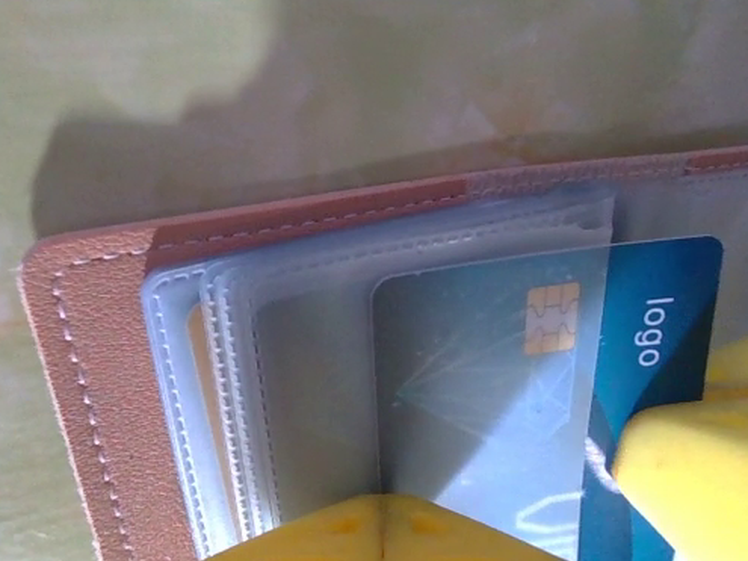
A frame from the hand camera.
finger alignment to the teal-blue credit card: Right: 2 centimetres, up: 2 centimetres
